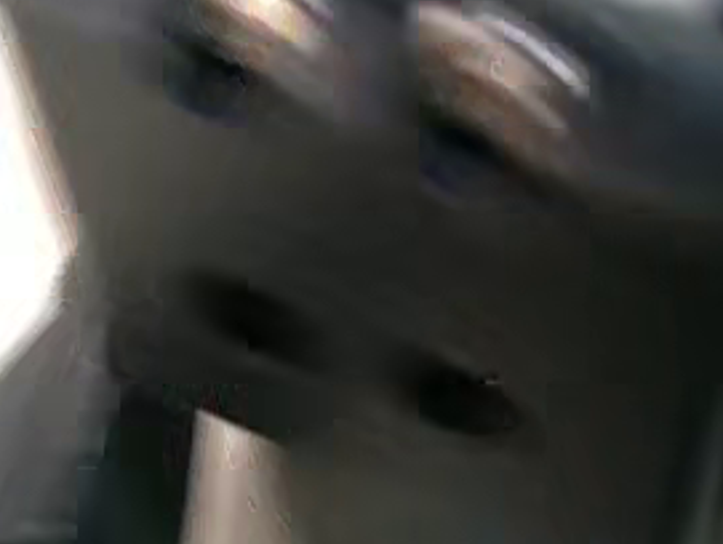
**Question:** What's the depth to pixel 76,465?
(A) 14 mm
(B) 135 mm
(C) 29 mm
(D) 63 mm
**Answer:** D

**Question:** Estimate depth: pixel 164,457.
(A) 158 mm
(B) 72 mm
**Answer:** B

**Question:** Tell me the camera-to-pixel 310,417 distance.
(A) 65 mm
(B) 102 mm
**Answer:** A

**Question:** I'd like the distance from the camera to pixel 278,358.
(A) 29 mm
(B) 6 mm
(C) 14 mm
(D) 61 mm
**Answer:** D

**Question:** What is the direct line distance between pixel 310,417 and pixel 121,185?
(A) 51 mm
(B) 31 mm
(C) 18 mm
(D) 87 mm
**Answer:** C

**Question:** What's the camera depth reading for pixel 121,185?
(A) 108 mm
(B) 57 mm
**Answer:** B

